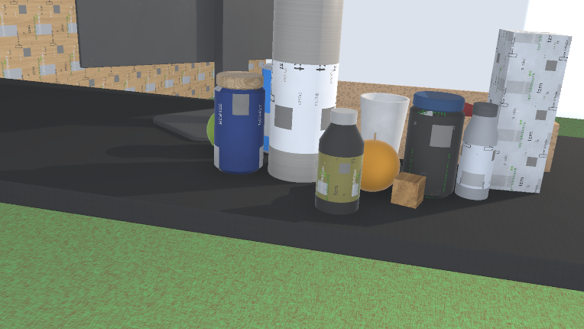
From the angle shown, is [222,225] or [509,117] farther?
[509,117]

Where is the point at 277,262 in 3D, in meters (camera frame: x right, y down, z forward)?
(-0.057, 0.376, 1.980)

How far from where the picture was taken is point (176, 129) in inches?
34.51

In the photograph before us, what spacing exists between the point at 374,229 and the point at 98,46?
493 millimetres

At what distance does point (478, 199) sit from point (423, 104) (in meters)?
0.146

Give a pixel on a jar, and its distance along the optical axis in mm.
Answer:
(238, 122), 675 mm

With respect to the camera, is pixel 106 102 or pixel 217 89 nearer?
pixel 217 89

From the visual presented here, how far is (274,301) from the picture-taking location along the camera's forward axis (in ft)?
5.674

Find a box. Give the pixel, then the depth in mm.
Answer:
(525,104), 656 mm

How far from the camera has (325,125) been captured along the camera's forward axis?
672 millimetres

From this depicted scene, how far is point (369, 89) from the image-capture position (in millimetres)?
1036

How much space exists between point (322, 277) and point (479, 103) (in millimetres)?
1351

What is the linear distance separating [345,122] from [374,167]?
91mm

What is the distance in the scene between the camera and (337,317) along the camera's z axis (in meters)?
1.662

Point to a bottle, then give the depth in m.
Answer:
(339, 164), 0.571 m

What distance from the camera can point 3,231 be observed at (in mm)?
2125

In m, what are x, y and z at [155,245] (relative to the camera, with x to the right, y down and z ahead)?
(-0.540, 0.323, 2.065)

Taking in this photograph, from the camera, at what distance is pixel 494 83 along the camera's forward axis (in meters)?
0.699

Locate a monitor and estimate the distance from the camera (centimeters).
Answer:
(176,23), 83.9 centimeters

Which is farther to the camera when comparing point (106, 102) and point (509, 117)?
point (106, 102)

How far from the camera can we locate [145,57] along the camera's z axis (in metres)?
0.820
